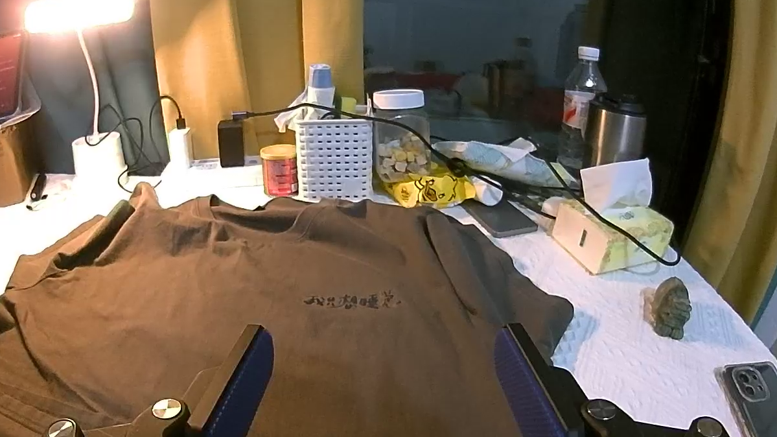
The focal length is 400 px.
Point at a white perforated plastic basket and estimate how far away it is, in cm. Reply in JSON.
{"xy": [336, 149], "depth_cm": 47.8}
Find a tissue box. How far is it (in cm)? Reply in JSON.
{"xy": [599, 248], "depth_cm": 36.3}
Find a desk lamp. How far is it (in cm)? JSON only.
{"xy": [76, 11], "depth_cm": 33.9}
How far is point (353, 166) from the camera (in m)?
0.49
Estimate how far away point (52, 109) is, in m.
0.49
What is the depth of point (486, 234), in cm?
45.2
